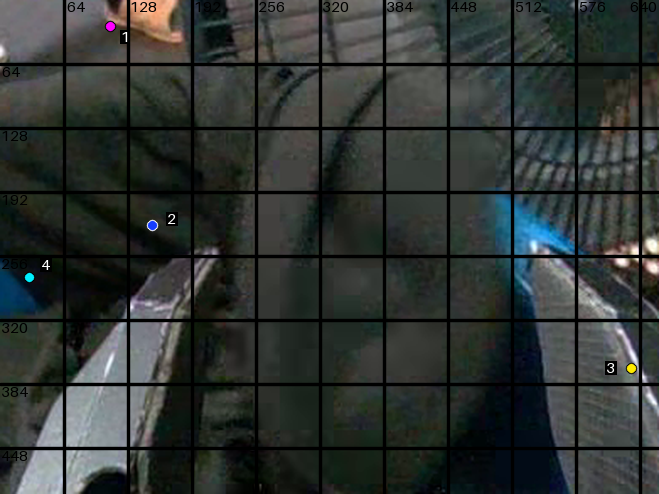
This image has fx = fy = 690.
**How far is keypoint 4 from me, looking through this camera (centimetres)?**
Around 26.8 cm.

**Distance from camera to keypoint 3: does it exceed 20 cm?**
No.

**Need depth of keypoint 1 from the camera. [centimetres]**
Around 126.2 cm.

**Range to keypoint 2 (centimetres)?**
Around 24.4 cm.

